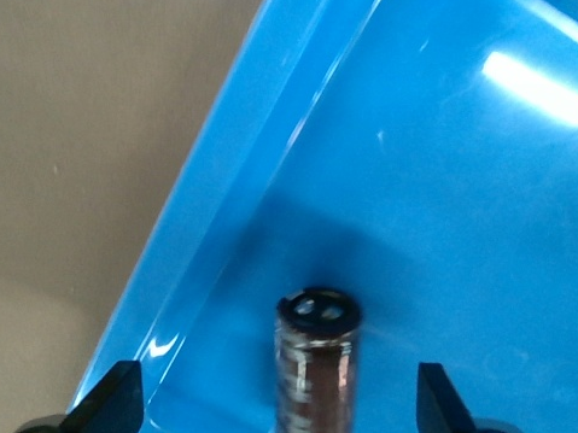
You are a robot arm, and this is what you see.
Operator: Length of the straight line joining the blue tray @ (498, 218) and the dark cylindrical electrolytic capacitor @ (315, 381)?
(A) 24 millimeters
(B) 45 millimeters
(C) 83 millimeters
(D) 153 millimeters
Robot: (C)
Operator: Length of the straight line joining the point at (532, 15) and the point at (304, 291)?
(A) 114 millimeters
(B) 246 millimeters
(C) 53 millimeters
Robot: (A)
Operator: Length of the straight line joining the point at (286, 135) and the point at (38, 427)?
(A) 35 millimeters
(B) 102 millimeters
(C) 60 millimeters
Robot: (B)
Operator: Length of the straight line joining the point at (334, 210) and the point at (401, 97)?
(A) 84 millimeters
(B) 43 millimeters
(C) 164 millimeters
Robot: (B)
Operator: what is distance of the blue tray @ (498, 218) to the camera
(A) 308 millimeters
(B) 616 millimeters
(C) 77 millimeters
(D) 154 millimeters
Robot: (D)
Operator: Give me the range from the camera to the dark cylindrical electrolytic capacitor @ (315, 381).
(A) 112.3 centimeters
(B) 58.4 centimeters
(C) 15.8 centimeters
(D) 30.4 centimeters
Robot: (C)
